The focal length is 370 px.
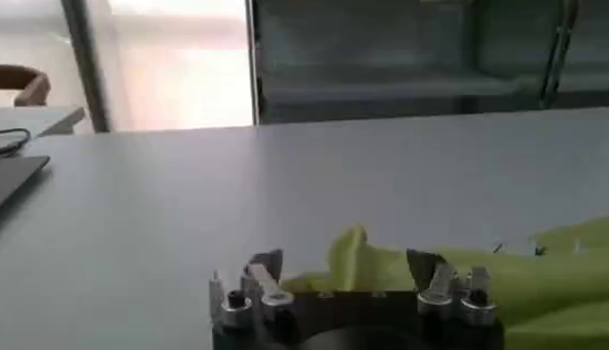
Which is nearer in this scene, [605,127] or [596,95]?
[605,127]

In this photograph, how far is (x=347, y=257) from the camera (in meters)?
0.264

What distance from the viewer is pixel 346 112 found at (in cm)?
155.9

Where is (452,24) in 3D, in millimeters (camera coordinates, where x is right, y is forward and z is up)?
(630, 1497, 638)

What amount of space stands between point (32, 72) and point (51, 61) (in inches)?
8.48

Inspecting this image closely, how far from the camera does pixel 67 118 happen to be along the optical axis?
0.674 metres

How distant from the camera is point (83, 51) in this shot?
1.552m

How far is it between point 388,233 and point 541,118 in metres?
0.499

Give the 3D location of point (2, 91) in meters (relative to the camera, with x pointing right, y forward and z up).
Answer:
(-1.213, 1.522, 0.339)

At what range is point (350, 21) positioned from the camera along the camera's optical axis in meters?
1.429

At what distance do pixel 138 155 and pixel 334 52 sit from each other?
44.79 inches

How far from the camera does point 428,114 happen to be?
160.8 centimetres

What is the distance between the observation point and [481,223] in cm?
33.2

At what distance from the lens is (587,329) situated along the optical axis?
204 millimetres

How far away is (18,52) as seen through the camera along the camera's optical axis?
5.063ft

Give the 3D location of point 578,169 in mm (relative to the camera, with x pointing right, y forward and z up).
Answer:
(346, 438, 7)

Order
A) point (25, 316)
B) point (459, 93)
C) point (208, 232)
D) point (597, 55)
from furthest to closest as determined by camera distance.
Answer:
point (597, 55)
point (459, 93)
point (208, 232)
point (25, 316)

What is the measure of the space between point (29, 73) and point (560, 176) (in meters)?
1.703

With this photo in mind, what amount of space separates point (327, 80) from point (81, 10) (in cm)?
106.0

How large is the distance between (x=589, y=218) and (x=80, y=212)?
496mm

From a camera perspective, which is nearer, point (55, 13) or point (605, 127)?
point (605, 127)

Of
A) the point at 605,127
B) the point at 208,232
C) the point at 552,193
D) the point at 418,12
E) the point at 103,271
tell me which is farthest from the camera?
the point at 418,12

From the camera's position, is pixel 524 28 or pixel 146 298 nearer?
pixel 146 298
